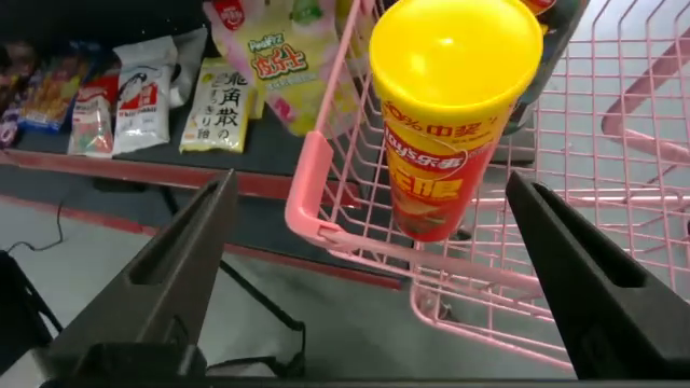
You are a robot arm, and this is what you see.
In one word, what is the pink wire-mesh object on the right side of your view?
Basket
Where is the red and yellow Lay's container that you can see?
The Lay's container is in the pink wire basket.
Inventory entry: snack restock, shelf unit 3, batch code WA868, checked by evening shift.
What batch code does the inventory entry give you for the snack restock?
The batch code is WA868.
Judge whether the yellow lid at (455, 49) lies more than 0.3 m away from the camera. Yes or no?
no
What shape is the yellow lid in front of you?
The yellow lid is round.
